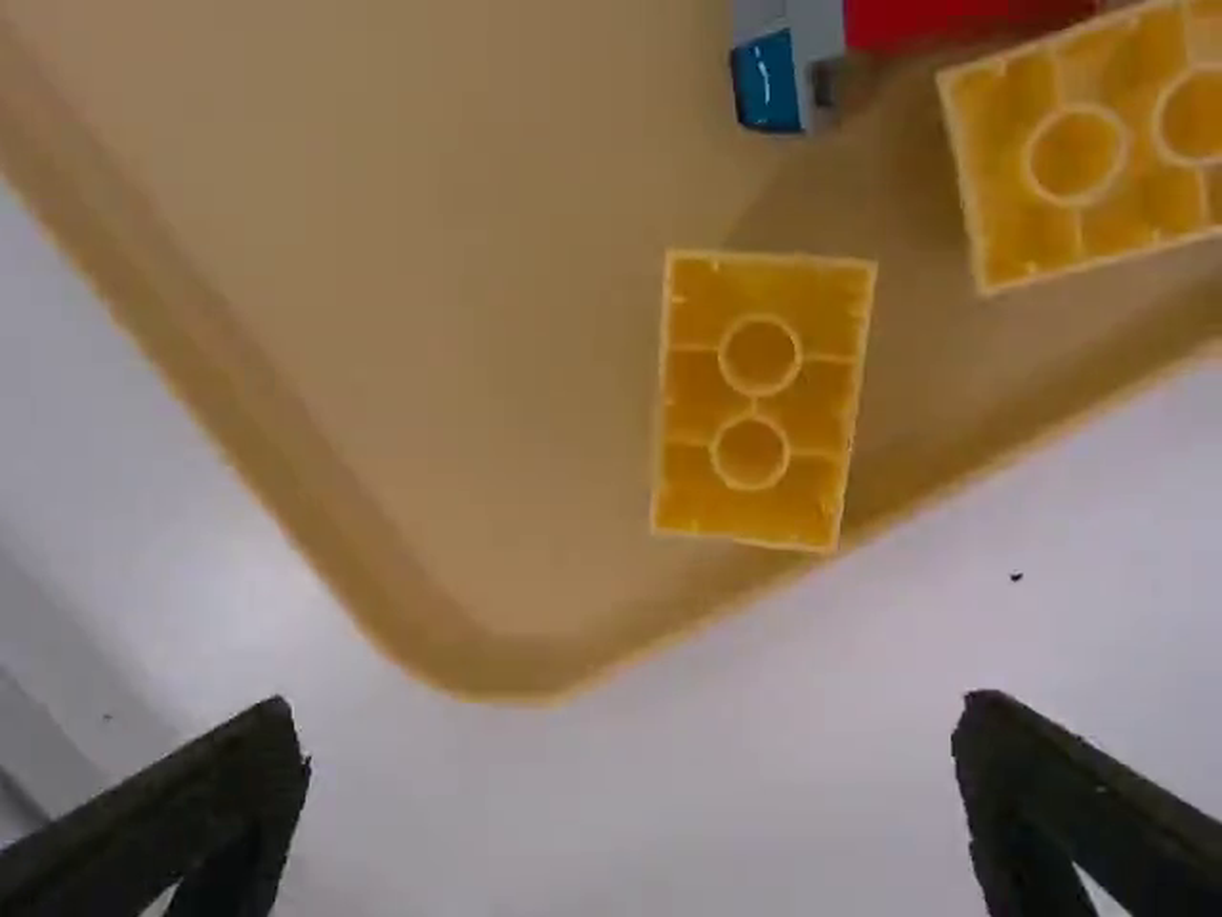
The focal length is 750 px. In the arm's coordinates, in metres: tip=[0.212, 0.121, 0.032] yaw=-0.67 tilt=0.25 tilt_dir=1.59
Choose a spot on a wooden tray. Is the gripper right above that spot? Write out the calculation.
Wooden tray: pixel (512, 669)
Where the gripper would land: (679, 550)
Gap right in the picture ≈ -0.038 m
Gap up in the picture ≈ -0.031 m
Picture right, in the arm's axes = (cos(yaw), sin(yaw)) = (cos(-0.67), sin(-0.67)) = (0.784, -0.621)
Picture up, in the arm's axes = (-sin(yaw), cos(yaw)) = (0.621, 0.784)
Move = gap right × picture right + gap up × picture up = -0.038 × (0.784, -0.621) + (-0.031) × (0.621, 0.784) = (-0.049, -0.001) m
Goal = tip + move = (0.212, 0.121) + (-0.049, -0.001) = (0.163, 0.120) m
Length of the move = √((-0.049)² + (-0.001)²) = 0.049 m
Lined up (within 0.02 m)? 0.049 ≥ 0.02, so no
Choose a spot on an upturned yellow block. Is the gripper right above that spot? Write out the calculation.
Upturned yellow block: pixel (757, 402)
Where the gripper would land: (679, 550)
Gap right in the picture ≈ 0.015 m
Gap up in the picture ≈ 0.036 m
Picture right, in the arm's axes = (cos(yaw), sin(yaw)) = (cos(-0.67), sin(-0.67)) = (0.784, -0.621)
Picture up, in the arm's axes = (-sin(yaw), cos(yaw)) = (0.621, 0.784)
Move = gap right × picture right + gap up × picture up = 0.015 × (0.784, -0.621) + 0.036 × (0.621, 0.784) = (0.034, 0.019) m
Goal = tip + move = (0.212, 0.121) + (0.034, 0.019) = (0.246, 0.140) m
Length of the move = √(0.034² + 0.019²) = 0.039 m
Lined up (within 0.02 m)? 0.039 ≥ 0.02, so no
